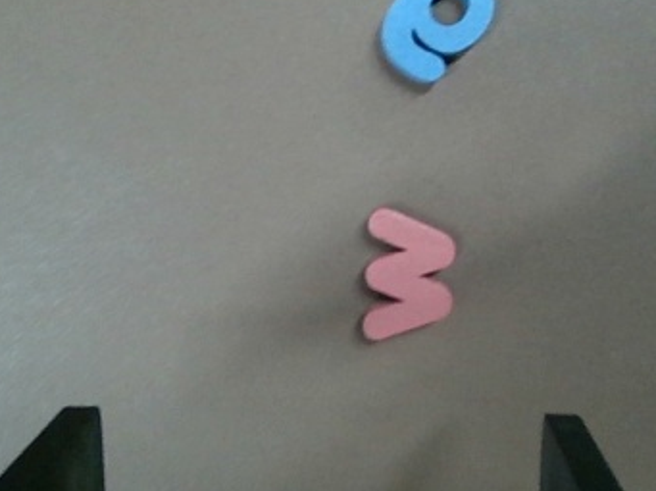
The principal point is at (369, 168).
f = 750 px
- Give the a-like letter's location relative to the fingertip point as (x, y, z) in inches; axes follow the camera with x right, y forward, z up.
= (1.1, 1.7, 4.1)
